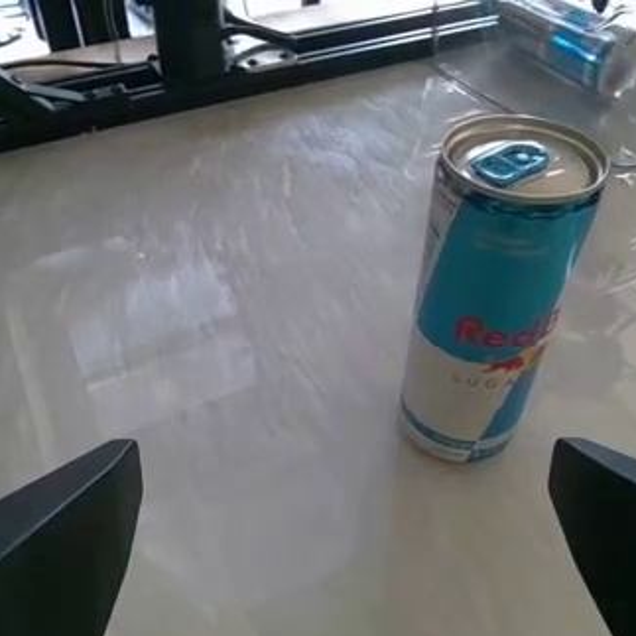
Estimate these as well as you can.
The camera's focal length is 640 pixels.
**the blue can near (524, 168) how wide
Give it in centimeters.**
~4.7 cm

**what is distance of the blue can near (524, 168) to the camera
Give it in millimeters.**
~196 mm

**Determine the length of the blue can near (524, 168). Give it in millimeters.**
~137 mm

